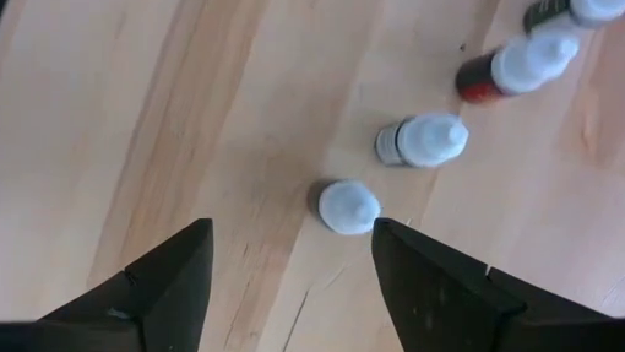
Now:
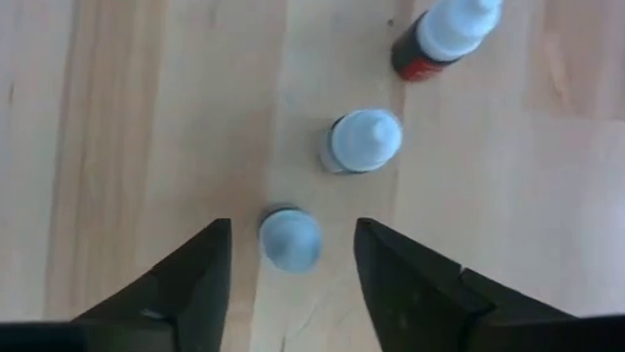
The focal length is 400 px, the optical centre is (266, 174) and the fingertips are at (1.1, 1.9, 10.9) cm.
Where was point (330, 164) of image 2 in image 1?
[386, 155]
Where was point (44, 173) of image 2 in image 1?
[134, 102]
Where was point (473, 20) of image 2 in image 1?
[547, 64]
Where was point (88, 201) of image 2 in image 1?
[167, 135]
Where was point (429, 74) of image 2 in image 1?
[487, 100]
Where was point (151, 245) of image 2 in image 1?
[214, 187]
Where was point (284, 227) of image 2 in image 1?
[349, 193]
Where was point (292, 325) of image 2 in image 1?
[320, 279]
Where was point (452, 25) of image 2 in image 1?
[527, 64]
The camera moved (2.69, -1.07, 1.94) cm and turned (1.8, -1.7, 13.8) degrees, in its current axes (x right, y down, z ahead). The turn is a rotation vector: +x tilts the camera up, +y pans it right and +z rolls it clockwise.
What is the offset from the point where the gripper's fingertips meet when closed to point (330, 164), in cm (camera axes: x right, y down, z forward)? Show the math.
In image 1: (386, 155)
Lens distortion: small
With the camera's turn undone = (386, 155) rotated by (-1.8, 1.7, -13.8) degrees = (392, 138)
Parallax in x = 392 - 330 = 62 px
Pixels from centre = 392 - 266 = 126 px
Depth = (focal length * move right - pixels from centre * move ahead) / parallax = (400 * 2.69 - 126 * 1.94) / 62 = (1076 - 244.44) / 62 = 831.56 / 62 = 13.4 cm
Right of the camera = (x - centre x) * depth / focal length = (330 - 266) * 13.4 / 400 = 2.1 cm
Down from the camera = (y - centre y) * depth / focal length = (164 - 174) * 13.4 / 400 = -0.3 cm
Offset = (right, down, depth) - fingertips = (2.1, -0.3, 13.4) - (1.1, 1.9, 10.9) = (1.0, -2.2, 2.5) cm
Between the fingers? no
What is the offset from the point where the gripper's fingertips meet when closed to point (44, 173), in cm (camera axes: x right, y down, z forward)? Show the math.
In image 1: (134, 102)
Lens distortion: small
With the camera's turn undone = (134, 102) rotated by (-1.8, 1.7, -13.8) degrees = (136, 147)
Parallax in x = 136 - 44 = 92 px
Pixels from centre = 136 - 266 = -130 px
Depth = (focal length * move right - pixels from centre * move ahead) / parallax = (400 * 2.69 - (-130) * 1.94) / 92 = (1076 - (-252.2)) / 92 = 1328.2 / 92 = 14.4 cm
Right of the camera = (x - centre x) * depth / focal length = (44 - 266) * 14.4 / 400 = -8.0 cm
Down from the camera = (y - centre y) * depth / focal length = (173 - 174) * 14.4 / 400 = 0.0 cm
Offset = (right, down, depth) - fingertips = (-8.0, 0.0, 14.4) - (1.1, 1.9, 10.9) = (-9.1, -1.9, 3.5) cm
Between the fingers? no
